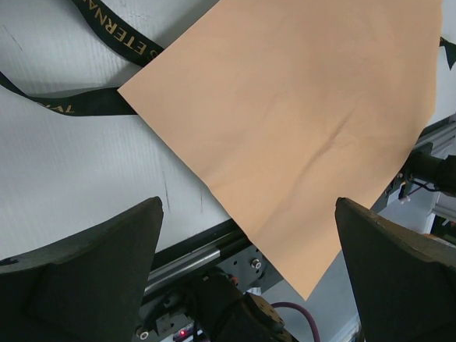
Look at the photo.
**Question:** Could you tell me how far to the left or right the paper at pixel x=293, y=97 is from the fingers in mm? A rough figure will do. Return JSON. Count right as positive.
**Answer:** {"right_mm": 55}

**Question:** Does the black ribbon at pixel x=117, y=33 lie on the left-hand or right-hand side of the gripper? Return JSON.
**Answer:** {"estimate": "left"}

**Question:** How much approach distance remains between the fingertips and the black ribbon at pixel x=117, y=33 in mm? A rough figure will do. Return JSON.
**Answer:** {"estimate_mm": 147}

